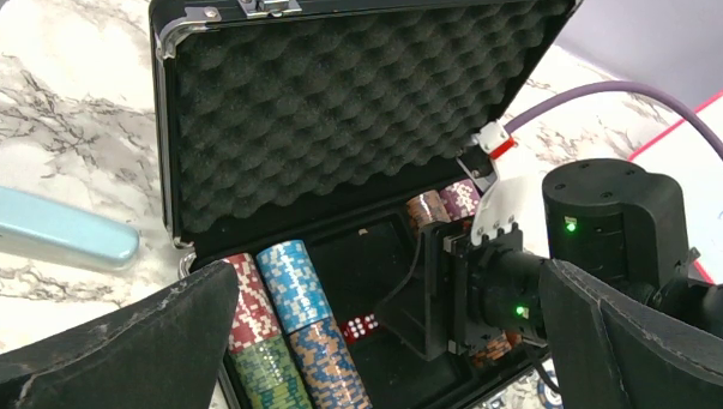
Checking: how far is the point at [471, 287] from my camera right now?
About 34.7 centimeters
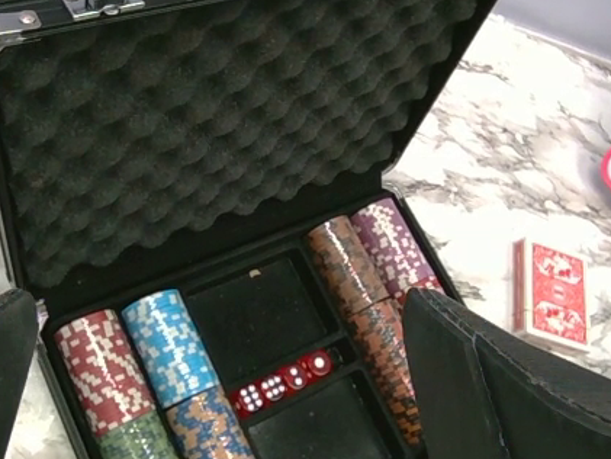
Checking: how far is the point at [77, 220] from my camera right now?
About 33.9 centimeters
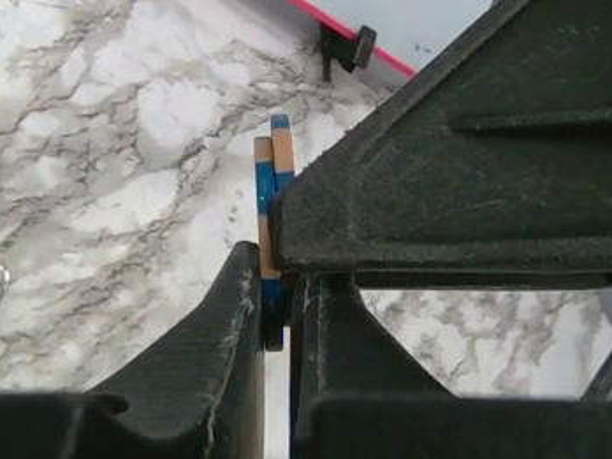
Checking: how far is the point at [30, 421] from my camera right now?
About 3.5 centimeters
